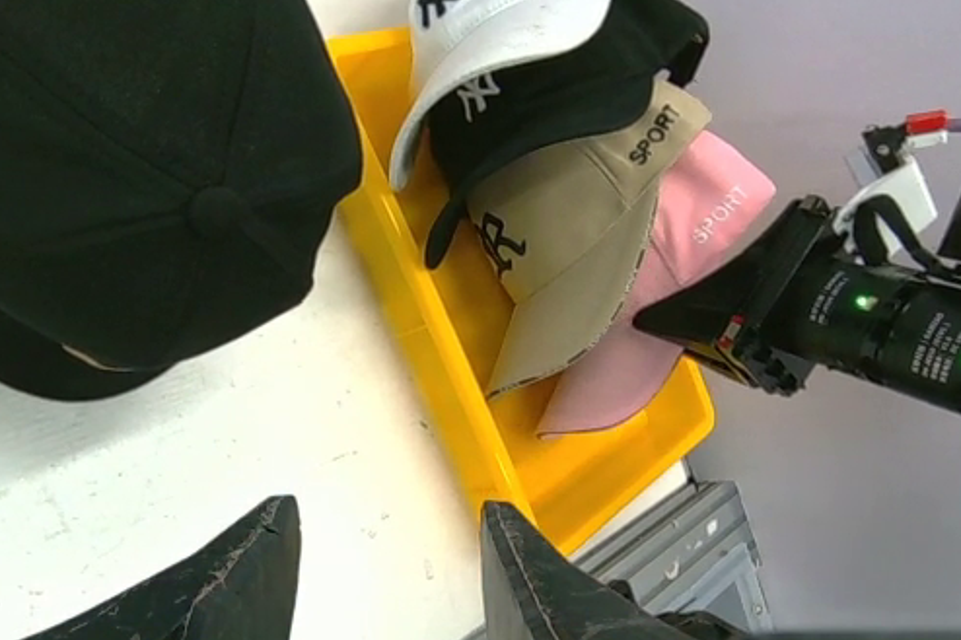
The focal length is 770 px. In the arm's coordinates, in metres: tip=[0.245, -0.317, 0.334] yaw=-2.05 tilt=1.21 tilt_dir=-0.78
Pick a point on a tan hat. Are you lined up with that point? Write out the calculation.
Tan hat: at (567, 214)
Where the gripper would land if lowered vertically: (34, 568)
Error right in the image ≈ 0.263 m
Error up in the image ≈ 0.225 m
Image right, in the arm's axes = (cos(yaw), sin(yaw)) = (cos(-2.05), sin(-2.05)) = (-0.461, -0.887)
Image up, in the arm's axes = (-sin(yaw), cos(yaw)) = (0.887, -0.461)
Move = error right × image right + error up × image up = 0.263 × (-0.461, -0.887) + 0.225 × (0.887, -0.461) = (0.078, -0.337) m
Target = tip + move = (0.245, -0.317) + (0.078, -0.337) = (0.323, -0.654) m
Length of the move = √(0.078² + (-0.337)²) = 0.346 m
Lined up (within 0.02 m)? 0.346 ≥ 0.02, so no
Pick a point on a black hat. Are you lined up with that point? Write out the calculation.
Black hat: at (588, 92)
Where the gripper would land if lowered vertically: (34, 568)
Error right in the image ≈ 0.227 m
Error up in the image ≈ 0.270 m
Image right, in the arm's axes = (cos(yaw), sin(yaw)) = (cos(-2.05), sin(-2.05)) = (-0.461, -0.887)
Image up, in the arm's axes = (-sin(yaw), cos(yaw)) = (0.887, -0.461)
Move = error right × image right + error up × image up = 0.227 × (-0.461, -0.887) + 0.270 × (0.887, -0.461) = (0.135, -0.326) m
Target = tip + move = (0.245, -0.317) + (0.135, -0.326) = (0.380, -0.643) m
Length of the move = √(0.135² + (-0.326)²) = 0.353 m
Lined up (within 0.02 m)? 0.353 ≥ 0.02, so no
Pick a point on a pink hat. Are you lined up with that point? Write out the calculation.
Pink hat: at (712, 195)
Where the gripper would land if lowered vertically: (34, 568)
Error right in the image ≈ 0.326 m
Error up in the image ≈ 0.233 m
Image right, in the arm's axes = (cos(yaw), sin(yaw)) = (cos(-2.05), sin(-2.05)) = (-0.461, -0.887)
Image up, in the arm's axes = (-sin(yaw), cos(yaw)) = (0.887, -0.461)
Move = error right × image right + error up × image up = 0.326 × (-0.461, -0.887) + 0.233 × (0.887, -0.461) = (0.056, -0.397) m
Target = tip + move = (0.245, -0.317) + (0.056, -0.397) = (0.301, -0.714) m
Length of the move = √(0.056² + (-0.397)²) = 0.401 m
Lined up (within 0.02 m)? 0.401 ≥ 0.02, so no
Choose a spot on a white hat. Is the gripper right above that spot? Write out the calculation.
White hat: at (483, 14)
Where the gripper would land if lowered vertically: (34, 568)
Error right in the image ≈ 0.178 m
Error up in the image ≈ 0.321 m
Image right, in the arm's axes = (cos(yaw), sin(yaw)) = (cos(-2.05), sin(-2.05)) = (-0.461, -0.887)
Image up, in the arm's axes = (-sin(yaw), cos(yaw)) = (0.887, -0.461)
Move = error right × image right + error up × image up = 0.178 × (-0.461, -0.887) + 0.321 × (0.887, -0.461) = (0.203, -0.306) m
Target = tip + move = (0.245, -0.317) + (0.203, -0.306) = (0.448, -0.623) m
Length of the move = √(0.203² + (-0.306)²) = 0.367 m
Lined up (within 0.02 m)? 0.367 ≥ 0.02, so no
